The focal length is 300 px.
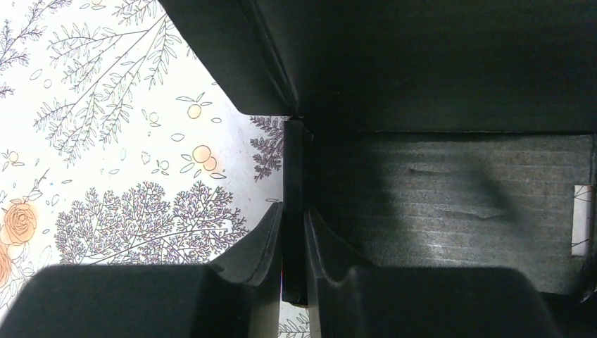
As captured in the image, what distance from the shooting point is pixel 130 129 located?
0.582 feet

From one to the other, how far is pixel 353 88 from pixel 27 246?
0.233 m

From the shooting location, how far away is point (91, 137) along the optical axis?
0.184 m

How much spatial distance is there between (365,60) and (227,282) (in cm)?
7.3

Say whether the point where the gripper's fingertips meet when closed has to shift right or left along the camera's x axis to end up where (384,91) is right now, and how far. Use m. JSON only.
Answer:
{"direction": "right", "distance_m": 0.031}

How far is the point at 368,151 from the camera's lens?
0.144 meters

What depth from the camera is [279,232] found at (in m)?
0.114

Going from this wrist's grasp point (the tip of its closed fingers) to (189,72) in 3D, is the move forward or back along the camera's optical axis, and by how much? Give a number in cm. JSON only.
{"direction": "forward", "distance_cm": 1.9}

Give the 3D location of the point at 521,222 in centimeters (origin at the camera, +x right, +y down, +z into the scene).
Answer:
(9.7, 2.2, 13.1)

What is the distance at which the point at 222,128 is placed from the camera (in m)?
0.164

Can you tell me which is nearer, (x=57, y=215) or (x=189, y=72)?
(x=189, y=72)

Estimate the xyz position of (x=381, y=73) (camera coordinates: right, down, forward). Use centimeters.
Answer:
(2.6, -3.1, 9.4)

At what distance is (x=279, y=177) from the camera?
6.19 inches

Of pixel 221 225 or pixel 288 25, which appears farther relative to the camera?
pixel 221 225

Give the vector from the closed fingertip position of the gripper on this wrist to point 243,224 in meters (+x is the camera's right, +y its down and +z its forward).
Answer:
(-0.028, 0.009, 0.013)

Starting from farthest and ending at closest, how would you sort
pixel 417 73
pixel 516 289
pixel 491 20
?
1. pixel 417 73
2. pixel 491 20
3. pixel 516 289

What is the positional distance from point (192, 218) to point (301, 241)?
0.233 feet

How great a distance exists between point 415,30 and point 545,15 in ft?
0.091

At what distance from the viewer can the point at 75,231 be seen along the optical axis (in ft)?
0.619

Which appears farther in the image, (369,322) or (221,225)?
(221,225)

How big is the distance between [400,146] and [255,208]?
3.14 inches

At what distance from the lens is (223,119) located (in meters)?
0.164

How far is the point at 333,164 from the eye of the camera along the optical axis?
0.483 feet

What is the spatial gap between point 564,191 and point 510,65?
7.7 cm

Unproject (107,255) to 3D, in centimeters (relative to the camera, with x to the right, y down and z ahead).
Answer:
(-11.8, 5.1, 18.3)

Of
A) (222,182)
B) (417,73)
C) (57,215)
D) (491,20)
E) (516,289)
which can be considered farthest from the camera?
(57,215)

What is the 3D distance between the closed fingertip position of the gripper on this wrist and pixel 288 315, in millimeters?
57
